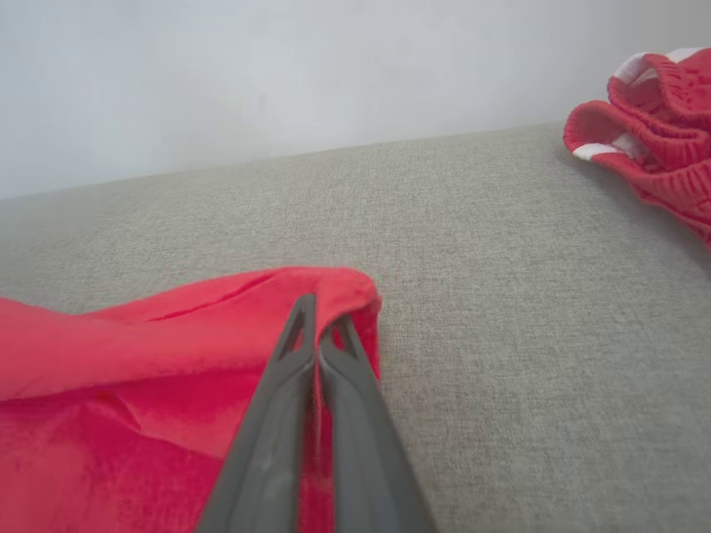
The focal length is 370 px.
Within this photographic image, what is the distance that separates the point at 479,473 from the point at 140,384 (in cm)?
12.0

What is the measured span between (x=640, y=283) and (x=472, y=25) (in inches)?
12.94

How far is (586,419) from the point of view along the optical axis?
0.117 m

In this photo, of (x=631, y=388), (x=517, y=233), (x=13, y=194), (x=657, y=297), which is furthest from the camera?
(x=13, y=194)

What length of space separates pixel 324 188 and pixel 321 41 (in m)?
0.228

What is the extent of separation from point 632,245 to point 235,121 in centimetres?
41.9

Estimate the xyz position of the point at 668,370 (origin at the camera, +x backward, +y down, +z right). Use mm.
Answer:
(-127, 36, 107)

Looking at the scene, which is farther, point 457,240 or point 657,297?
point 457,240

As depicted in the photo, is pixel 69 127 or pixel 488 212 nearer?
pixel 488 212

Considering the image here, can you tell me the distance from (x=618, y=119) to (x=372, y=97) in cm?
27.2

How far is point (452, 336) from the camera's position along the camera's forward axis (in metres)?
0.145

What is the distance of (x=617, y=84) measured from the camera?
0.729ft

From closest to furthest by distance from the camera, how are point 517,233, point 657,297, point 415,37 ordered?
point 657,297 → point 517,233 → point 415,37

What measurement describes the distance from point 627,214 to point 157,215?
0.926 ft

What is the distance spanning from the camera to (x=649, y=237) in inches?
6.88

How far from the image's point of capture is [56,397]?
4.98 inches

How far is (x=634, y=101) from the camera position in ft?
0.716

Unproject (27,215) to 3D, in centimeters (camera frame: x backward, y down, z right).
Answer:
(-28.4, -4.4, -27.6)

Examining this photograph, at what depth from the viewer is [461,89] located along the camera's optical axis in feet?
1.359

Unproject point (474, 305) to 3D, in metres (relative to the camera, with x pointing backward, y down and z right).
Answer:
(-0.156, 0.016, 0.049)

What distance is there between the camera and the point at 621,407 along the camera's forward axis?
0.390 feet

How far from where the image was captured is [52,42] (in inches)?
15.35

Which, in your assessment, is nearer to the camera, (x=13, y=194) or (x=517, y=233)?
(x=517, y=233)
